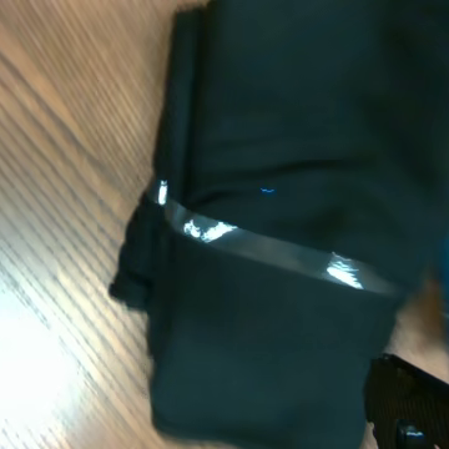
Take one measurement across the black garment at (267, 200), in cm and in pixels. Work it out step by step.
True span ≈ 14.5 cm
Edges: (155, 173), (439, 242)
Apparent span = sqrt((439 - 155)^2 + (242 - 173)^2) = 292 px
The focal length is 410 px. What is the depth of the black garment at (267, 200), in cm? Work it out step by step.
Distance from the camera = focal length * true span / apparent span = 410 * 14.5 / 292 = 20.4 cm
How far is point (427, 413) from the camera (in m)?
0.073
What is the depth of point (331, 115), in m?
0.191
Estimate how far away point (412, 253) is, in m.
0.196
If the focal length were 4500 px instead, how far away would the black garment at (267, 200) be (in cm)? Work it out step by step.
Distance from the camera = focal length * true span / apparent span = 4500 * 14.5 / 292 = 223.5 cm
